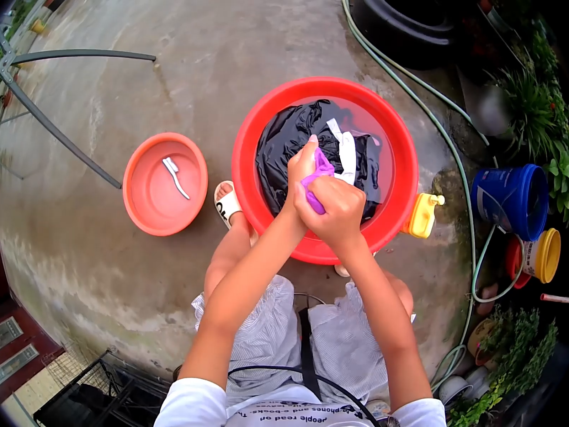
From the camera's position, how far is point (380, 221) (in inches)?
26.27

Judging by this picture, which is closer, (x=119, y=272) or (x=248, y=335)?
(x=248, y=335)

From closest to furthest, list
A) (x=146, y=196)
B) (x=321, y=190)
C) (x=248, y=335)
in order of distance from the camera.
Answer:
(x=321, y=190)
(x=248, y=335)
(x=146, y=196)

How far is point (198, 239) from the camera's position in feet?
2.707

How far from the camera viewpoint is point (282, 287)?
1.662 feet

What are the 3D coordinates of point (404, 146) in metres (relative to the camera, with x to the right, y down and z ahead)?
(0.401, -0.219, 0.625)

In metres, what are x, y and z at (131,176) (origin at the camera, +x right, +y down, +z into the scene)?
(-0.603, -0.144, 0.703)

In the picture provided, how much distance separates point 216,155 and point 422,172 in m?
0.866

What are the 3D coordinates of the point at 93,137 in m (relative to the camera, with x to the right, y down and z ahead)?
(-1.096, -0.443, 0.840)

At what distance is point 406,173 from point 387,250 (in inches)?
12.91

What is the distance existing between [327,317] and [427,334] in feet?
2.799

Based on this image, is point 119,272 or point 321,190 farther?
point 119,272

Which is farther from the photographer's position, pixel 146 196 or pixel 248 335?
pixel 146 196

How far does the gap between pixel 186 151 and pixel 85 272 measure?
1.032m

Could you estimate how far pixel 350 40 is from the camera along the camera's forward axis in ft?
2.496

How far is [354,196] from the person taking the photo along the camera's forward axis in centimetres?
24.3

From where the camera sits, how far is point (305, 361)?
47.5cm

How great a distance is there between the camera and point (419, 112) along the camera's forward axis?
29.79 inches

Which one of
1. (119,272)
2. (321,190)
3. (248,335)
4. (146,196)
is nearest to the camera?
(321,190)

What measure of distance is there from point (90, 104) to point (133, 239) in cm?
93.2

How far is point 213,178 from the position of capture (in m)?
0.835

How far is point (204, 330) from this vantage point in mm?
268

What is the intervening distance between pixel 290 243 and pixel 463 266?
41.76 inches
